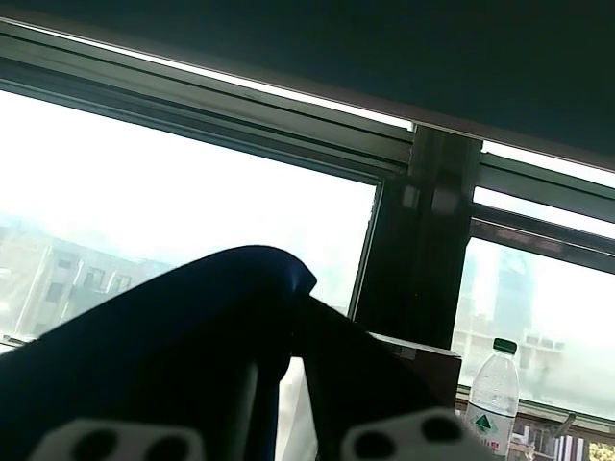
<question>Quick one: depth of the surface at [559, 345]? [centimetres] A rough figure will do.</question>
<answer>About 98 cm</answer>
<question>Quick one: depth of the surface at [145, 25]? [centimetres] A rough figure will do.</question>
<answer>About 53 cm</answer>
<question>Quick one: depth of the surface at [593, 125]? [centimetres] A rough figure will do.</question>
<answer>About 51 cm</answer>
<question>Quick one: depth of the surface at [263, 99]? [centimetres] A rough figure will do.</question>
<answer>About 82 cm</answer>
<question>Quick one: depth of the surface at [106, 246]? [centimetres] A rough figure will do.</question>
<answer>About 87 cm</answer>
